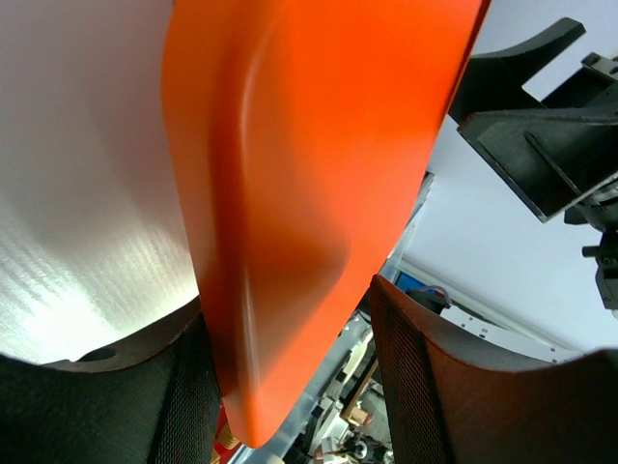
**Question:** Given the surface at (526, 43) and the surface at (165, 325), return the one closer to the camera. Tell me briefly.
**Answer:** The surface at (165, 325) is nearer the lens.

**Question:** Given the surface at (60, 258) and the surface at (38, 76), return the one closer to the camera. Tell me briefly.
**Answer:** The surface at (38, 76) is nearer the lens.

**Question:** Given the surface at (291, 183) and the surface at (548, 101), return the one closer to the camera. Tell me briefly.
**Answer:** The surface at (291, 183) is nearer the lens.

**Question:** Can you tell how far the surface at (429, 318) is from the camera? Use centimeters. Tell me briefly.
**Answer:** Depth: 9.7 cm.

